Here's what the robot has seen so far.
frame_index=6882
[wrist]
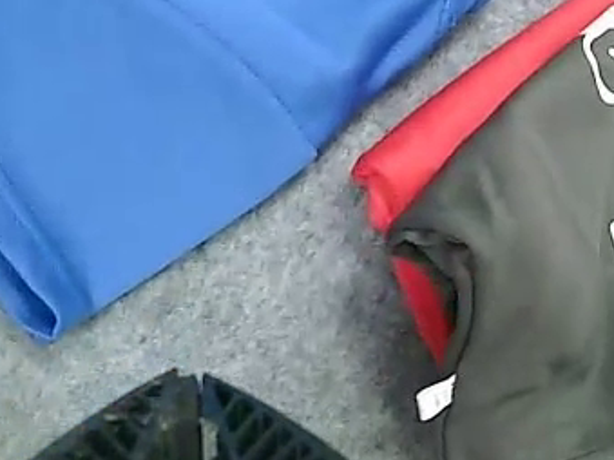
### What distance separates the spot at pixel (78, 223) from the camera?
About 245 millimetres from the camera.

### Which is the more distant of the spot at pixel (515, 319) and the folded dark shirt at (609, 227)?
The more distant is the folded dark shirt at (609, 227).

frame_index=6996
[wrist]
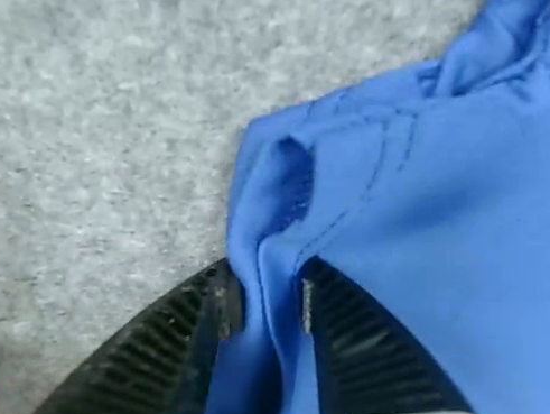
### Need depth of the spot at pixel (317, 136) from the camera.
Approximately 100 millimetres.

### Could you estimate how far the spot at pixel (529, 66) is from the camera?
It's 96 millimetres away.

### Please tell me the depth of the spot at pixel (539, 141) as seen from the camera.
That's 103 millimetres.

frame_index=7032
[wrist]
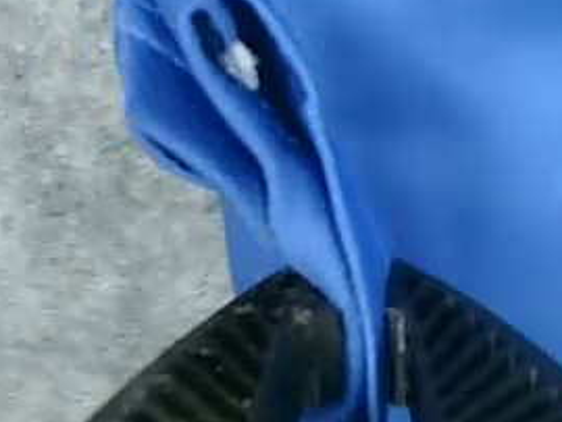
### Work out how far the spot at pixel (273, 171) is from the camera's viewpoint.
It's roughly 135 millimetres from the lens.

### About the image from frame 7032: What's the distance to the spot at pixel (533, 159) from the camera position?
149 millimetres or so.

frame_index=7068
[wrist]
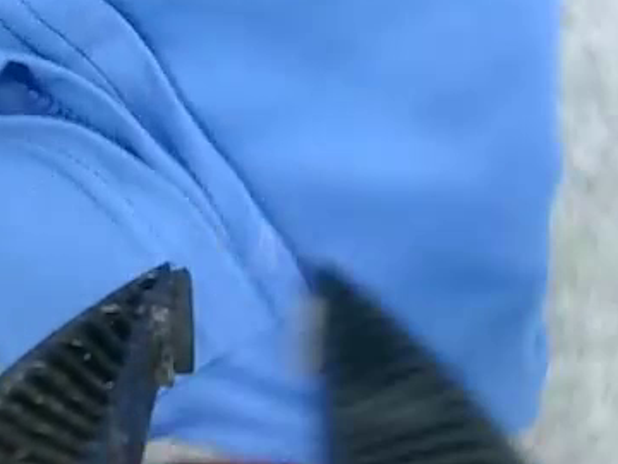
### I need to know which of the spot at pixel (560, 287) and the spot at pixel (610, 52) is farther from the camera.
It's the spot at pixel (560, 287).

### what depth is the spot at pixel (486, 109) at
Approximately 192 millimetres.

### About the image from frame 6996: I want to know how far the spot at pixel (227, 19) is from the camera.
Somewhere near 96 millimetres.

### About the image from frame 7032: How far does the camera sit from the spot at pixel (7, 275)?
It's 201 millimetres away.

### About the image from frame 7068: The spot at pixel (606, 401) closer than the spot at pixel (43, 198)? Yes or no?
no

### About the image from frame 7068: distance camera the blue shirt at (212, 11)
Looks like 175 millimetres.

